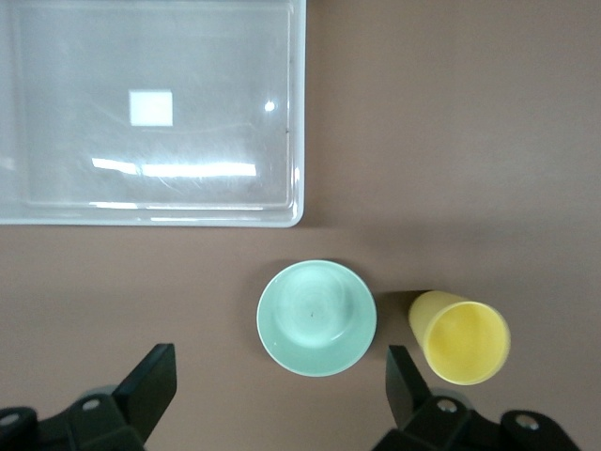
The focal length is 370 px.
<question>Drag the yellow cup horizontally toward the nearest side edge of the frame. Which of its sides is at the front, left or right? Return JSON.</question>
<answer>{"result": "right"}</answer>
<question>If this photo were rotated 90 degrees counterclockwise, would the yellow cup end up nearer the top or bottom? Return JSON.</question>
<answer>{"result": "top"}</answer>
